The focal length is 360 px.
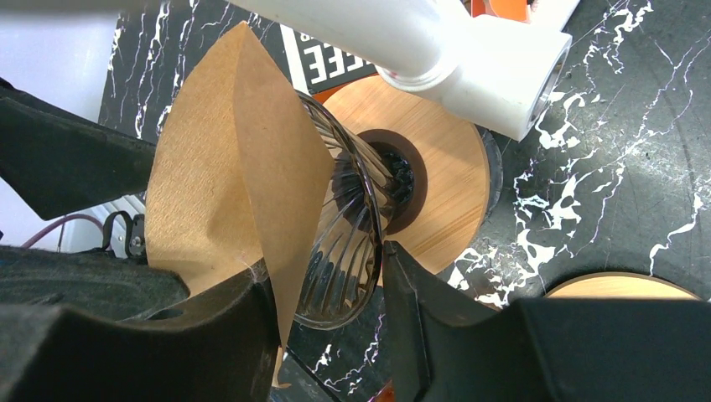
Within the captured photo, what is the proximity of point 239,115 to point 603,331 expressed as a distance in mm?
89

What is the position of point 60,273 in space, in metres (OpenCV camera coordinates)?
(-0.084, 0.020, 0.102)

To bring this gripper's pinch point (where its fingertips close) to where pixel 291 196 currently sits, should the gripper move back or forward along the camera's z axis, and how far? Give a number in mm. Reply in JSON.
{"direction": "back", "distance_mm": 39}

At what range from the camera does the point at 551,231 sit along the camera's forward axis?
0.854 ft

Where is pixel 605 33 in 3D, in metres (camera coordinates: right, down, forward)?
(0.162, -0.111, 0.233)

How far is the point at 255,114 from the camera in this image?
10.0 cm

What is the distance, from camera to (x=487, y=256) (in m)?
0.285

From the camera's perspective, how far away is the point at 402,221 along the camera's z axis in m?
0.202

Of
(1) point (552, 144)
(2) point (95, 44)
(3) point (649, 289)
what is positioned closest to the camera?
(3) point (649, 289)

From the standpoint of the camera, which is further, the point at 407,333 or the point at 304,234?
the point at 304,234

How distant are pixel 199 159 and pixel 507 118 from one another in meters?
0.099

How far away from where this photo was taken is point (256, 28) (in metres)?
0.383

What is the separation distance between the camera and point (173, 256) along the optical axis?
0.399 feet

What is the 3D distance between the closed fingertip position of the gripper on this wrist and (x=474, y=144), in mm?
86

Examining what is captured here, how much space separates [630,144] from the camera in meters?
0.232

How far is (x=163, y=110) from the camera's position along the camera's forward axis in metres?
0.478

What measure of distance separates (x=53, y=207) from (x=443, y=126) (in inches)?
8.09

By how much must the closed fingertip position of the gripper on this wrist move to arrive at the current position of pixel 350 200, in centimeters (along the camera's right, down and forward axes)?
(0.5, -2.0, 5.4)

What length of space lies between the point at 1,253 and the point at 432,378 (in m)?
0.115

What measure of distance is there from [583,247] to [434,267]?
0.128 metres

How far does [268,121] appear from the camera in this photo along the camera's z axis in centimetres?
10.4

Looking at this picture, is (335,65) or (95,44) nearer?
(335,65)

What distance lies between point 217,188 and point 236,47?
4.1 centimetres

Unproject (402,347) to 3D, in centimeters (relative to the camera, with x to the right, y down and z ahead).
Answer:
(1.1, 3.5, 8.8)

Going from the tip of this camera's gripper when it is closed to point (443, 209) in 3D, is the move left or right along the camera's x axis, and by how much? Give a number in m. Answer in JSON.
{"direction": "right", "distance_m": 0.053}

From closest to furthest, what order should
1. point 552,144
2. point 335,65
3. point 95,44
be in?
point 552,144, point 335,65, point 95,44

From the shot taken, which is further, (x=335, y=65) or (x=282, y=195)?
(x=335, y=65)
